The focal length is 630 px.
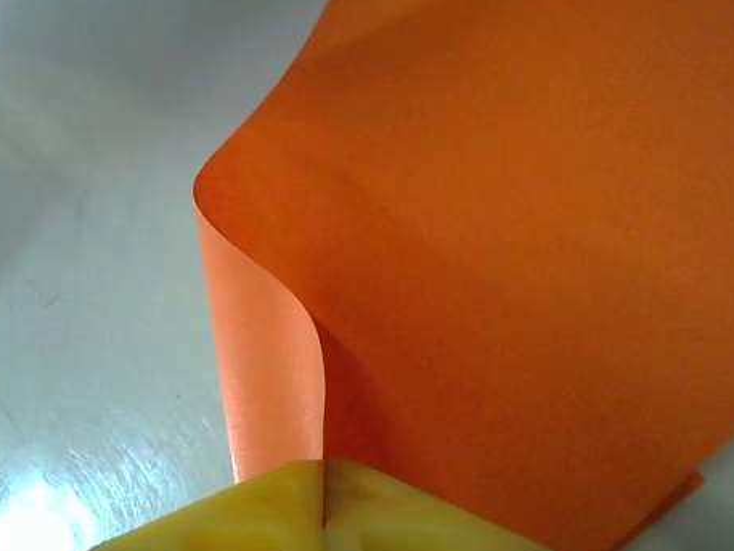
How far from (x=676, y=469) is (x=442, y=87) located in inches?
2.66

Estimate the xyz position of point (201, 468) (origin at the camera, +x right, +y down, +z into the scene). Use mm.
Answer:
(-39, 46, 148)

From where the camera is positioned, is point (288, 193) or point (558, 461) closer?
point (558, 461)

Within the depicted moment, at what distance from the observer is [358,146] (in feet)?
0.39

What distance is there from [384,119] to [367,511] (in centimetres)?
6.9

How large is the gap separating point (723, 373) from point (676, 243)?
0.02 m

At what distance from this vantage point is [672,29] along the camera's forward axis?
0.09 m

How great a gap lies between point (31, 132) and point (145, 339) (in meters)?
0.09

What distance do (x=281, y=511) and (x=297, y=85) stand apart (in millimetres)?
86

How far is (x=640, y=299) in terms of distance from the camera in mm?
90

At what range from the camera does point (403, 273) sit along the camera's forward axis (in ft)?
0.37

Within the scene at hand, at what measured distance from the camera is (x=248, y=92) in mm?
137

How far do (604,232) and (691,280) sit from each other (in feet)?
0.04

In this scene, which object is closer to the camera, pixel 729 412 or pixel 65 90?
pixel 729 412

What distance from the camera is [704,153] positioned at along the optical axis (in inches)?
3.36

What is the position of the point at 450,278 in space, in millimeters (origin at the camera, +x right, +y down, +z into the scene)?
(14, 1, 107)

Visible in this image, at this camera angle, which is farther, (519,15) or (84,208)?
(84,208)

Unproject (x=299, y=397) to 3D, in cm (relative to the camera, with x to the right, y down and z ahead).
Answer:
(-1.4, 2.5, 12.7)

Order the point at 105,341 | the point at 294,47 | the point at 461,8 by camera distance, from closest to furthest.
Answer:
the point at 461,8 < the point at 294,47 < the point at 105,341

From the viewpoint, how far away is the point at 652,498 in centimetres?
8.9

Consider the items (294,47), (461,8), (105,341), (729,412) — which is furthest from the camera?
(105,341)

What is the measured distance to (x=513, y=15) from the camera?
10.1 centimetres

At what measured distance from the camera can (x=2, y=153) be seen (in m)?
0.21
